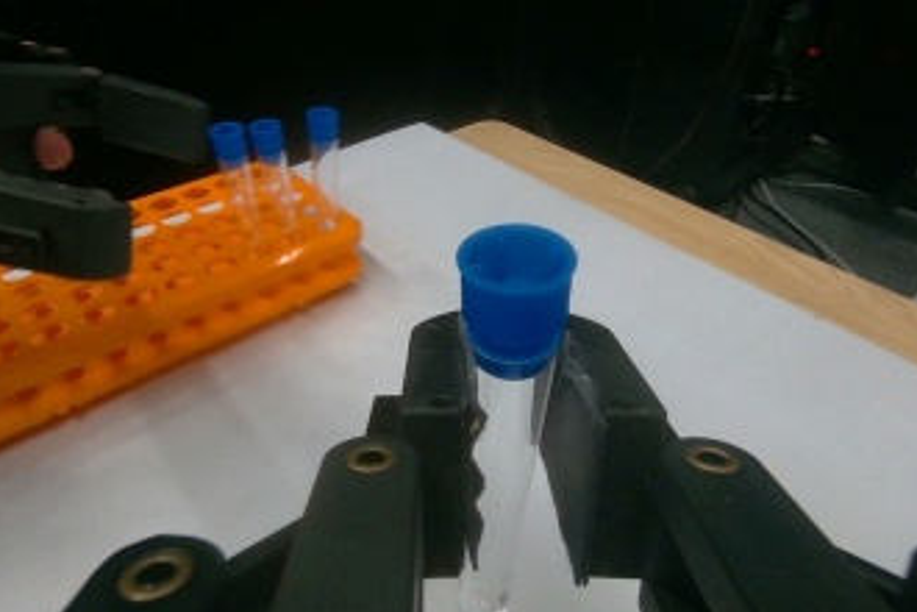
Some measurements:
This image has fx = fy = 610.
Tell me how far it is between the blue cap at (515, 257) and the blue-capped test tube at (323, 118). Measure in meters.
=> roughly 0.282 m
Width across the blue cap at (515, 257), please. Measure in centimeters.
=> roughly 1.2 cm
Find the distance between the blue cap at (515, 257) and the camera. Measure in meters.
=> roughly 0.073 m
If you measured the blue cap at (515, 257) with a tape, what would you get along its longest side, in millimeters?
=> roughly 19 mm
